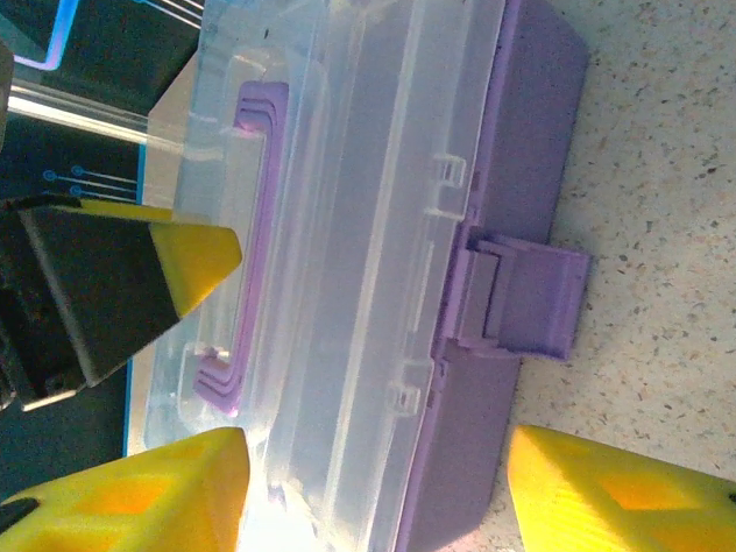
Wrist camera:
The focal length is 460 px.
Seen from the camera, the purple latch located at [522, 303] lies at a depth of eighteen centimetres.
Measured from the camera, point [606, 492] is six centimetres away.
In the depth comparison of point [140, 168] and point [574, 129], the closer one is point [574, 129].
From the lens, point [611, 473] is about seven centimetres away.
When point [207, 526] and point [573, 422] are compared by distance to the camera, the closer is point [207, 526].
